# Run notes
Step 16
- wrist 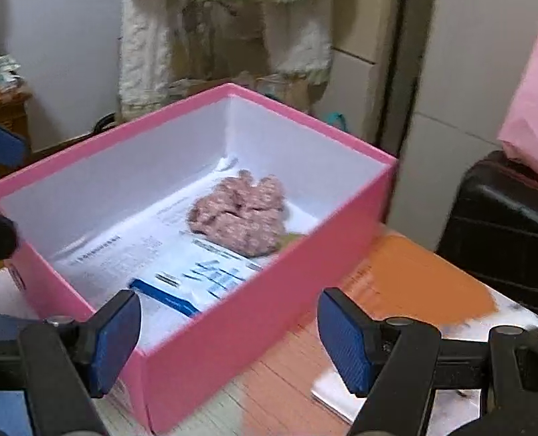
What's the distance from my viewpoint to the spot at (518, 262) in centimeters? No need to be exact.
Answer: about 85 centimeters
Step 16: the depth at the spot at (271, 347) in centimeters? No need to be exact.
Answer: about 39 centimeters
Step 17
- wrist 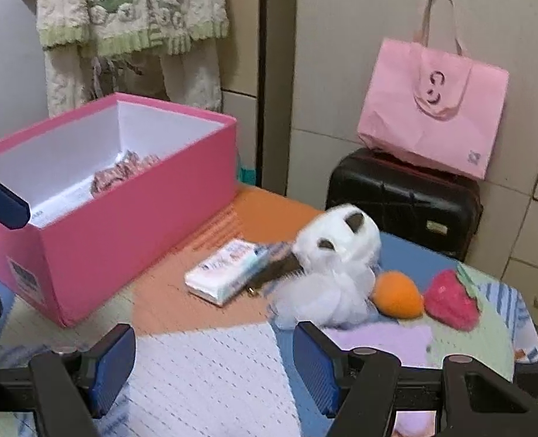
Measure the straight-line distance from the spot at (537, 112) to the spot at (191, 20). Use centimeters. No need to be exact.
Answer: about 95 centimeters
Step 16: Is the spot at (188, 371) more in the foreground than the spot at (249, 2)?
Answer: yes
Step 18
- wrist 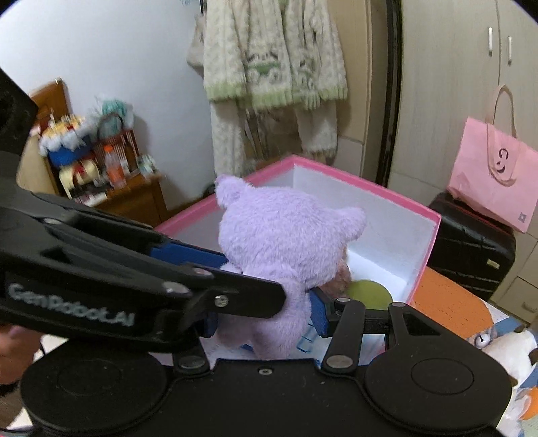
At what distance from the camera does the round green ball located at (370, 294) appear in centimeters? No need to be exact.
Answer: about 24 centimeters
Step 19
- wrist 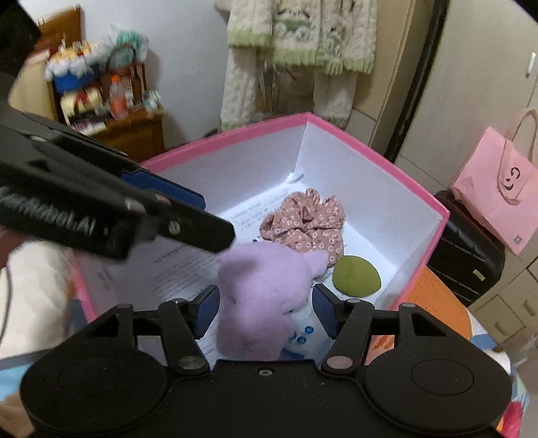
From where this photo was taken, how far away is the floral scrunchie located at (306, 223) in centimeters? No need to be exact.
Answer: about 28 centimeters
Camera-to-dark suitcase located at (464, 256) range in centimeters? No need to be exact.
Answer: about 57 centimeters
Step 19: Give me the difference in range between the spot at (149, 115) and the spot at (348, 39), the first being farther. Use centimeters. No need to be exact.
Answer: about 14 centimeters
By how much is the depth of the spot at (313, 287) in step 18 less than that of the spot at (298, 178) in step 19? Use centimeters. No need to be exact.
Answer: 21 centimeters
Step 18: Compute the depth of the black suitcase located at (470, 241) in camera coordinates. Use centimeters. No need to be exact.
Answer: about 55 centimeters
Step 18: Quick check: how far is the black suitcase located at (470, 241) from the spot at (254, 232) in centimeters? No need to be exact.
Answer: about 74 centimeters
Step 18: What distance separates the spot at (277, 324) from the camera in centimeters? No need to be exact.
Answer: about 12 centimeters
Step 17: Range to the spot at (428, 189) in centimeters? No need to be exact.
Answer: about 91 centimeters
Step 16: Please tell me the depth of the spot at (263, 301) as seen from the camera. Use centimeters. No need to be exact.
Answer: about 33 centimeters
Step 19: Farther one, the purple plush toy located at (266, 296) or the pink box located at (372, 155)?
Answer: the pink box
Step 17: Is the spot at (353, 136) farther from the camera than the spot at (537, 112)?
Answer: yes
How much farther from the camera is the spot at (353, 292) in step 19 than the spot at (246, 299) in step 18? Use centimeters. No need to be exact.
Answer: 14 centimeters
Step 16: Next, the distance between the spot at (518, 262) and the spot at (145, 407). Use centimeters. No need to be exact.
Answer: about 79 centimeters
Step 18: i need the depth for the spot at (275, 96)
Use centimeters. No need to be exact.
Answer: about 73 centimeters
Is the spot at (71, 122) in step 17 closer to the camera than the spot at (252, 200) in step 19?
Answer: no
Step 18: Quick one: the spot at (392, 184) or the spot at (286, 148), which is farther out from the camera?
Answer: the spot at (286, 148)
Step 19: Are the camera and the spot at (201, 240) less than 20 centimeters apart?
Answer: yes
